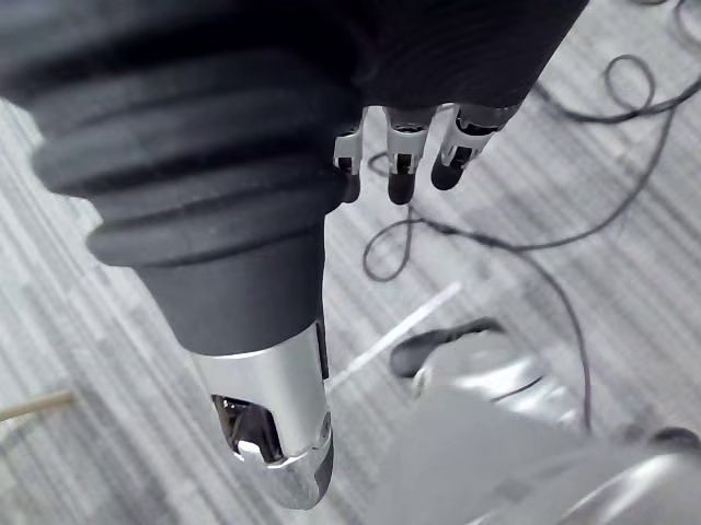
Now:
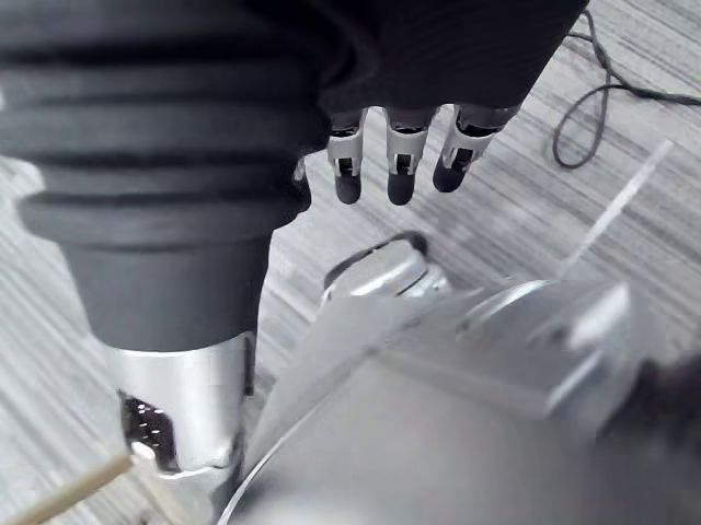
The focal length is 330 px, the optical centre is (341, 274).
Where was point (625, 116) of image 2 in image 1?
[427, 246]
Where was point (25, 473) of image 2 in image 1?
out of view
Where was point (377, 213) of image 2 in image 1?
hidden
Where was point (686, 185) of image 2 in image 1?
[459, 322]
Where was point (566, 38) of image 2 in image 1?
hidden
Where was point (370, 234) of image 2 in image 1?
hidden
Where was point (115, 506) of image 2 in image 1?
out of view
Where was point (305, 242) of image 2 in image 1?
hidden
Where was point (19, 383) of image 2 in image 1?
out of view
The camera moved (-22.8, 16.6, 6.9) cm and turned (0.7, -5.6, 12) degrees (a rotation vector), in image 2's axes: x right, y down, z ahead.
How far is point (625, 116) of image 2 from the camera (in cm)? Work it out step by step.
Same point in image 1: (427, 246)
Lens distortion: small
With the camera's turn undone = (427, 246) rotated by (-0.7, 5.6, -12) degrees = (454, 228)
Shift in x = 454 - 625 = -171 px
Pixels from centre = 454 - 341 = 113 px
Depth = (focal length * move right - pixels from centre * move ahead) / shift = (330 * (-22.8) - 113 * 6.9) / (-171) = (-7524 - 779.7) / (-171) = -8303.7 / (-171) = 48.6 cm
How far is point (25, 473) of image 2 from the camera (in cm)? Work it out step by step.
Same point in image 1: out of view, so can't triangulate
Depth ~ 82.8 cm
